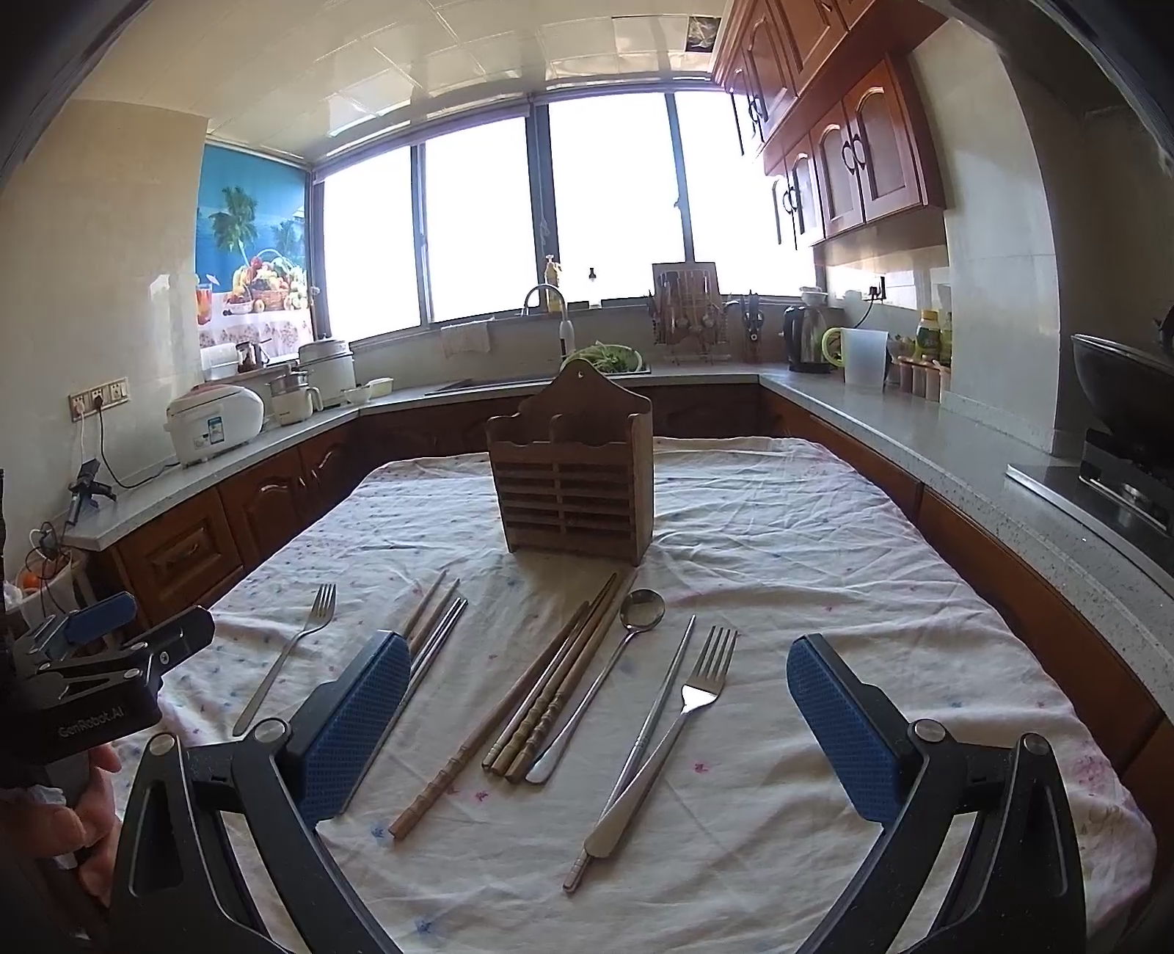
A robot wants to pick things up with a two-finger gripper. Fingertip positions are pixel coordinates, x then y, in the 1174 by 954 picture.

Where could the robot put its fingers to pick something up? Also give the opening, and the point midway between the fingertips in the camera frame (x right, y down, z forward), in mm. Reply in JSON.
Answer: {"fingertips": [[601, 602], [688, 619]], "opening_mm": 73, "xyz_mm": [37, 84, 345]}

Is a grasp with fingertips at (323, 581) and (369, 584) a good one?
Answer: No

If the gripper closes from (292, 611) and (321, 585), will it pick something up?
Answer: No

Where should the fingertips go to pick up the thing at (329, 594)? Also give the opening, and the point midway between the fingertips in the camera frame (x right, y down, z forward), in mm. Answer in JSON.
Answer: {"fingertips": [[306, 597], [353, 602]], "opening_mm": 66, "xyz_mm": [-263, 95, 382]}

